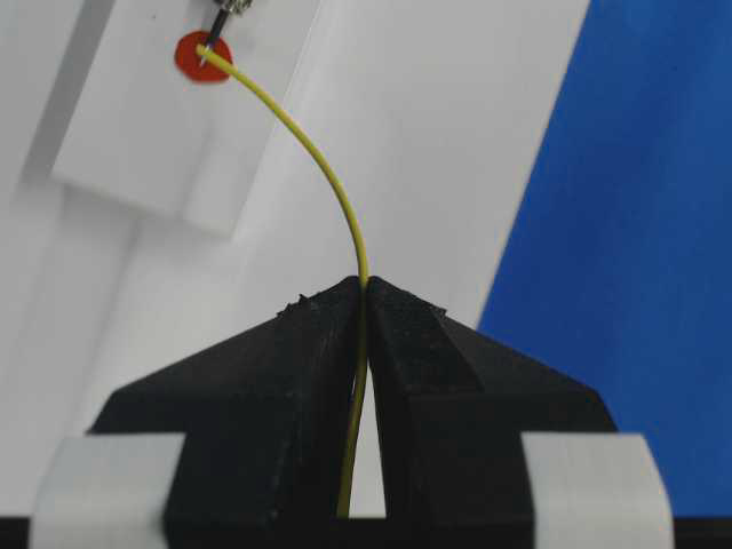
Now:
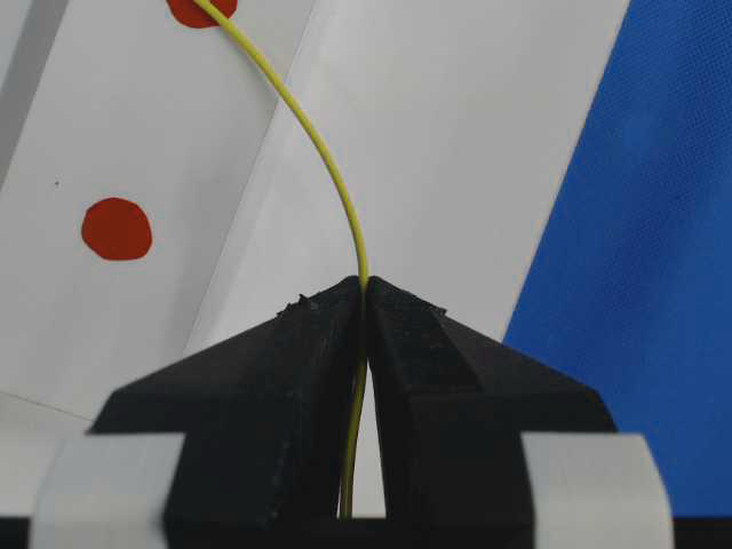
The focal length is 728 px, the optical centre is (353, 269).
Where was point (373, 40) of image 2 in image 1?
out of view
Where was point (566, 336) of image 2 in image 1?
[580, 185]
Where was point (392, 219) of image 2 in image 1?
[428, 72]
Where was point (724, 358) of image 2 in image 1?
[718, 208]
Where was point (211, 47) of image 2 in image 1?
out of view
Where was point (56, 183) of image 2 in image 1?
[155, 15]
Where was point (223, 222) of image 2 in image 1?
[292, 52]
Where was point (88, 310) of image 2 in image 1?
[180, 124]
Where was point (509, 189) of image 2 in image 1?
[526, 50]
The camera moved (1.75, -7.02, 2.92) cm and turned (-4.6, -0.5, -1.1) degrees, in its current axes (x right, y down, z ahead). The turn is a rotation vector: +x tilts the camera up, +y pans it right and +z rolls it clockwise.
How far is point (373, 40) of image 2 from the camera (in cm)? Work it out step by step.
Match in image 1: out of view, so can't triangulate
Estimated depth ≈ 20.0 cm
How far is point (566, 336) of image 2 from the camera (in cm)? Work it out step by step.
Match in image 1: (580, 185)
Lens distortion: small
With the camera's turn undone = (580, 185) rotated by (4.6, 0.5, 1.1) degrees = (592, 129)
Disparity in y = 129 − 336 = -207 px
Pixels from centre = 129 − 269 = -140 px
Depth = (focal length × move down − pixels from centre × move ahead) ÷ disparity = (728 × (-7.02) − (-140) × 2.92) ÷ (-207) = (-5110.56 − (-408.8)) ÷ (-207) = -4701.76 ÷ (-207) = 22.7 cm
